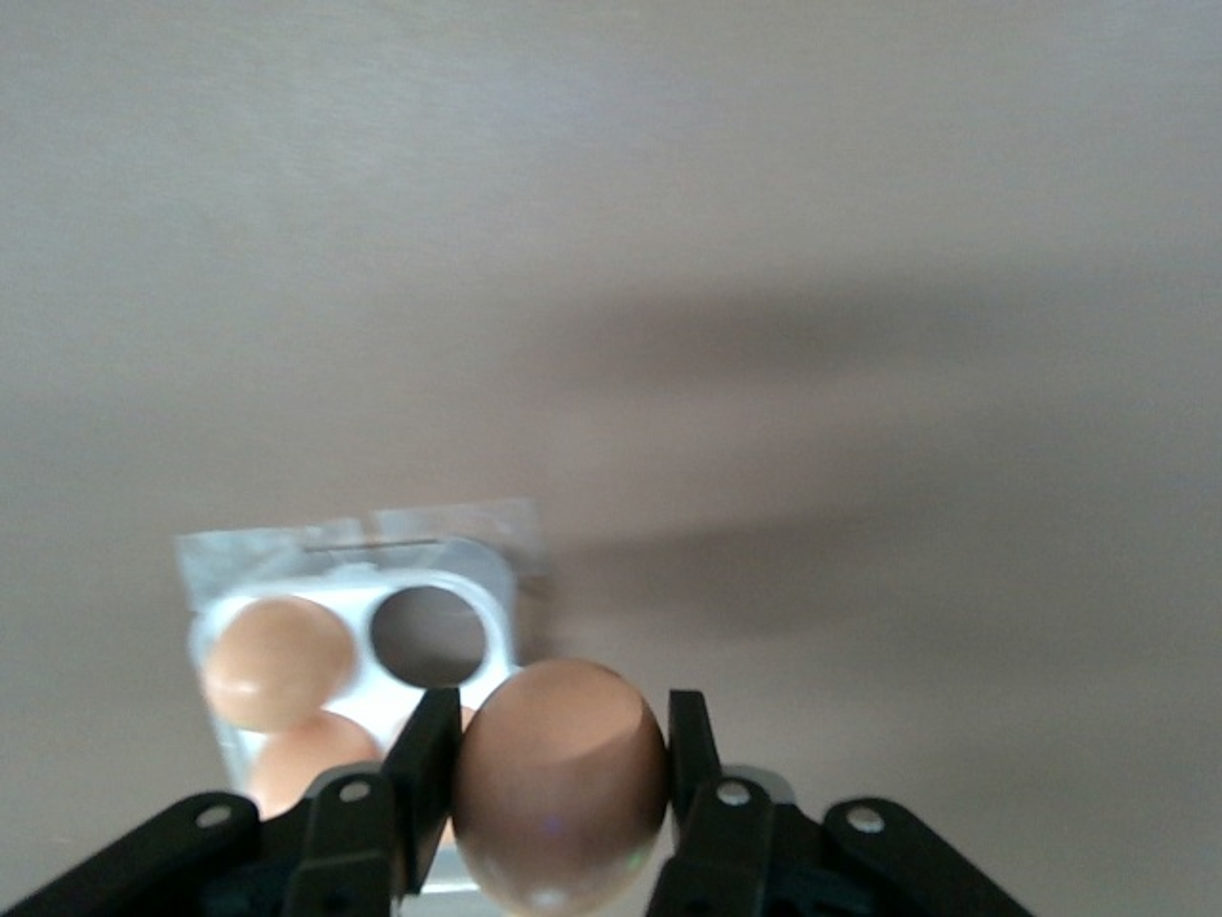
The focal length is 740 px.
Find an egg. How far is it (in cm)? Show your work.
Location: (281, 658)
Edge pixels: (233, 620), (318, 705)
Size in the image = √((318 - 233)² + (705 - 620)²) = 120 px
Real size ≈ 3.6 cm
Distance = focal length · real size / size in the image = 740 · 3.6 / 120 = 22.2 cm
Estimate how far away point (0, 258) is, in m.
0.23
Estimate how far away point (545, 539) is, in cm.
26.4
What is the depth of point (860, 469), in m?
0.26
